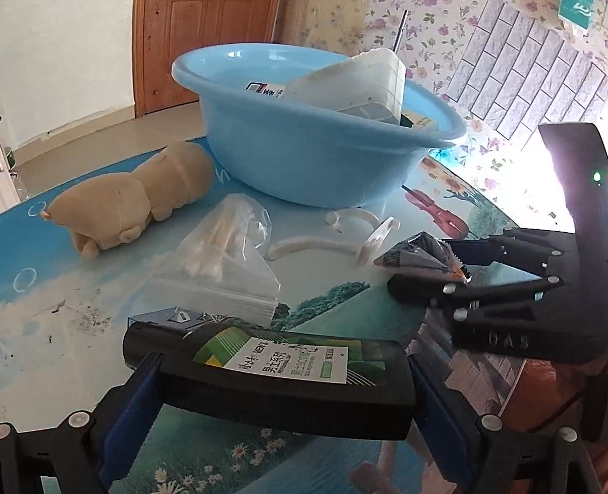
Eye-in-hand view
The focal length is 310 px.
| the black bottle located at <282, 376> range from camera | 9 cm |
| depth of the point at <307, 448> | 12 cm |
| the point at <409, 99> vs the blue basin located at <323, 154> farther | The point at <409, 99> |
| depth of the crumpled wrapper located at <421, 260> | 19 cm |
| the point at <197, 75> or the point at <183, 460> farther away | The point at <197, 75> |
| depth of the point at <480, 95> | 111 cm |
